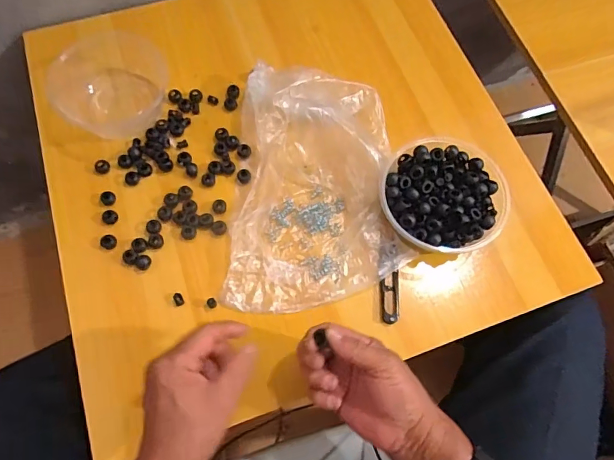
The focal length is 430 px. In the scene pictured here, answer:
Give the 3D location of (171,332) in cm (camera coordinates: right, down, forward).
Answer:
(-15.1, 11.4, 47.4)

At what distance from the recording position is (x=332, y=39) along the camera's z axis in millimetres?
631

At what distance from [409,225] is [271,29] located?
0.364 meters

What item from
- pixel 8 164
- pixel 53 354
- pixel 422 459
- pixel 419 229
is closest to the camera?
pixel 422 459

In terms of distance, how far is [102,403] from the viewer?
0.444 meters

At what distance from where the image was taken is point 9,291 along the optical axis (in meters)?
1.043

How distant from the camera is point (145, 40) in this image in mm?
607

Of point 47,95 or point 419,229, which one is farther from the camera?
point 47,95

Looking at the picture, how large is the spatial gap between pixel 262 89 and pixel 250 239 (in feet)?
0.611

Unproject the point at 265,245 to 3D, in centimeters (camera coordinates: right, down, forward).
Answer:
(-5.0, 1.8, 50.4)

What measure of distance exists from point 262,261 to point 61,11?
0.492 metres

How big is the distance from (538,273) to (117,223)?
0.510 meters

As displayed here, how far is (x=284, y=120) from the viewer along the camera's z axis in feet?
1.698

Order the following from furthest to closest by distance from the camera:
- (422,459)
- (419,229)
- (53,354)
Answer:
(53,354)
(419,229)
(422,459)

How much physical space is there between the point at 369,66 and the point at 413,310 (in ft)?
1.156

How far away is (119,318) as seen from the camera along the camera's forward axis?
0.472m

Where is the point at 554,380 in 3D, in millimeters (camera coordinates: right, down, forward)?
(281, 172, 484)

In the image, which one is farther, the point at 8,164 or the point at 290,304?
the point at 8,164

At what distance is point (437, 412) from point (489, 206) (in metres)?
0.242

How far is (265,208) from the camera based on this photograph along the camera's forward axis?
518 mm

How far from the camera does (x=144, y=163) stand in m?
0.537

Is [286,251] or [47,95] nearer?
[286,251]

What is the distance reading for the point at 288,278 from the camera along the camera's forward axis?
494 millimetres
